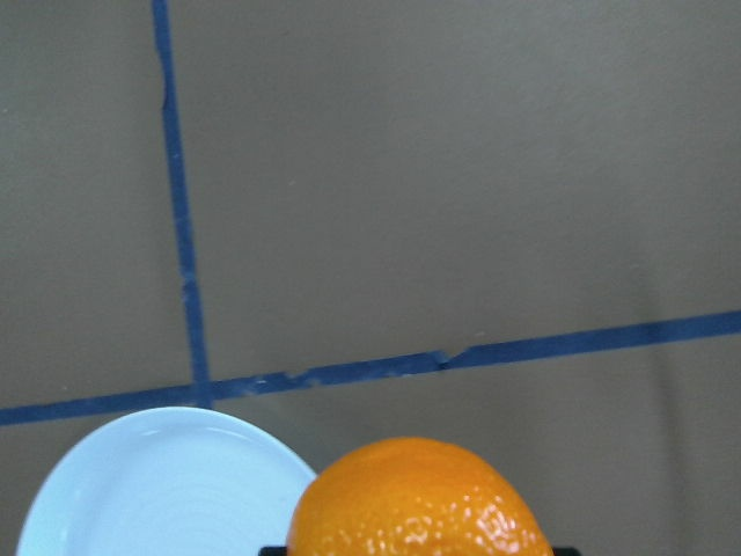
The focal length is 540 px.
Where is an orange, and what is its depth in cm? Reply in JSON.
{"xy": [405, 497], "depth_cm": 14.6}
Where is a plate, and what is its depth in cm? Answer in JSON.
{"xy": [183, 481], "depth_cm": 27.6}
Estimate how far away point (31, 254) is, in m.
0.316
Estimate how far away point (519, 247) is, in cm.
25.9
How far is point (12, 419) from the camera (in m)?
0.307
